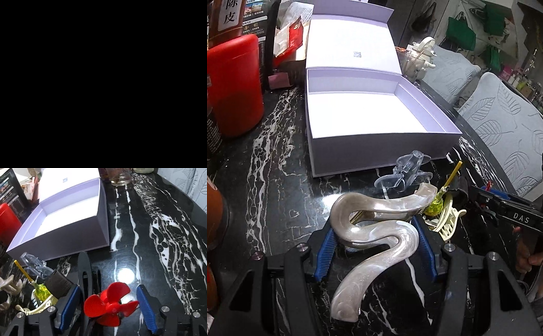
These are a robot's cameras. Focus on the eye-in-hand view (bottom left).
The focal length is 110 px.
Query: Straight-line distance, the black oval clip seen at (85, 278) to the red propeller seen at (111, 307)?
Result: The distance from the black oval clip seen at (85, 278) to the red propeller seen at (111, 307) is 4.8 cm.
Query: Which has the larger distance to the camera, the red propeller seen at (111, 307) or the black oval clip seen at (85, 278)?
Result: Between the red propeller seen at (111, 307) and the black oval clip seen at (85, 278), the greater distance from the camera belongs to the black oval clip.
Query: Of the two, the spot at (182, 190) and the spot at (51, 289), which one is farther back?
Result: Between the spot at (182, 190) and the spot at (51, 289), the more distant from the lens is the spot at (182, 190).
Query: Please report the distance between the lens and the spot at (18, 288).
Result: The spot at (18, 288) appears at a camera distance of 12.6 cm.
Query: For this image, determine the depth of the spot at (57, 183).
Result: Relative to the camera, the spot at (57, 183) sits at a depth of 31.0 cm.
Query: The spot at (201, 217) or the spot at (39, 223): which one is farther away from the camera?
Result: Comparing the spot at (201, 217) with the spot at (39, 223), the object at greater depth is the spot at (39, 223).
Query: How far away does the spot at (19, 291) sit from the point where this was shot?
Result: In this image, the depth of the spot at (19, 291) is roughly 12.8 cm.
